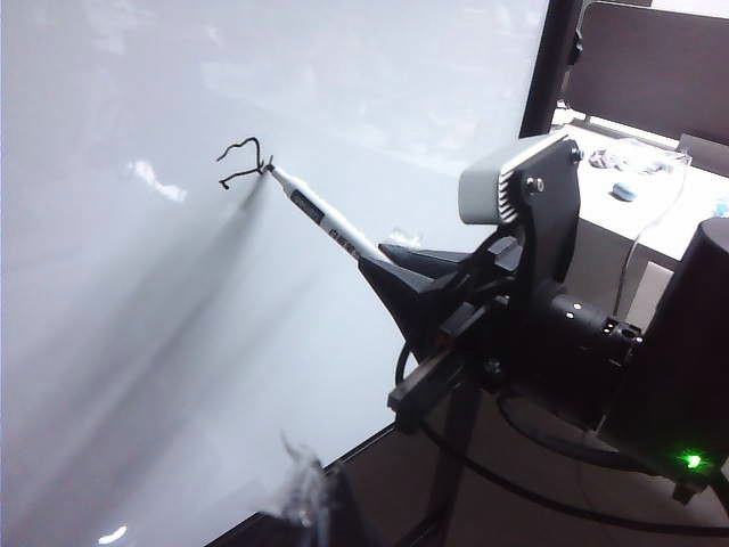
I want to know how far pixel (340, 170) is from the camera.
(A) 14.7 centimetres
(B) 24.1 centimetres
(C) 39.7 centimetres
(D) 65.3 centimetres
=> C
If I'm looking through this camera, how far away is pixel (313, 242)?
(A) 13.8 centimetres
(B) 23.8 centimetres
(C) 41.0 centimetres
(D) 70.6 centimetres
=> C
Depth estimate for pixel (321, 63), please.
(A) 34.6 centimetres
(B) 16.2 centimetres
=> A
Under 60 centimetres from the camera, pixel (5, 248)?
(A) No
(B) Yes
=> B
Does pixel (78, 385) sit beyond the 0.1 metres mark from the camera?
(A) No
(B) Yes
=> B
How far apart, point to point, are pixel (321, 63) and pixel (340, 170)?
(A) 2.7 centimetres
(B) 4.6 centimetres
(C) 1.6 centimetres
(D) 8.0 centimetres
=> D
